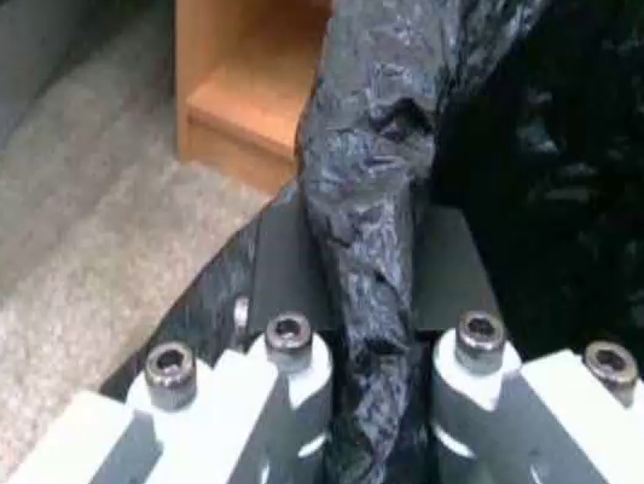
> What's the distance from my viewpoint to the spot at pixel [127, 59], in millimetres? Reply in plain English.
In camera coordinates, the spot at pixel [127, 59] has a depth of 843 millimetres.
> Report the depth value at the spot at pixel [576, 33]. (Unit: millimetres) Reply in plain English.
From the viewpoint of this photo, the spot at pixel [576, 33] is 156 millimetres away.
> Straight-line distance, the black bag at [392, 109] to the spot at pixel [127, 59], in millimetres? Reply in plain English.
The actual distance between the black bag at [392, 109] and the spot at pixel [127, 59] is close to 815 millimetres.
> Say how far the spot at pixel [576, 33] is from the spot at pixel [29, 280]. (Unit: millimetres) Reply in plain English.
The distance separating the spot at pixel [576, 33] and the spot at pixel [29, 280] is roughly 560 millimetres.
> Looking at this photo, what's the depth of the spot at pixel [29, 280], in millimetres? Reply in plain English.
The scene depth at the spot at pixel [29, 280] is 579 millimetres.
